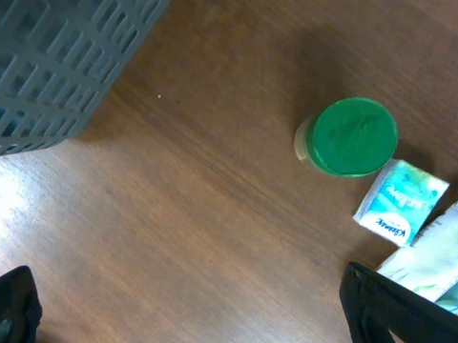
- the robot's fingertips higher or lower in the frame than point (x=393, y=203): lower
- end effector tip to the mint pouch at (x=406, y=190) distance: 29.0 cm
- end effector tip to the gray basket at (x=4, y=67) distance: 17.0 cm
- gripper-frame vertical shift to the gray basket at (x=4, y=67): up: 4.8 cm
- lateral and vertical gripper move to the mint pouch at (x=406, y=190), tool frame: right: 20.8 cm and down: 7.4 cm
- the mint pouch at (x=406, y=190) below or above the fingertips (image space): above
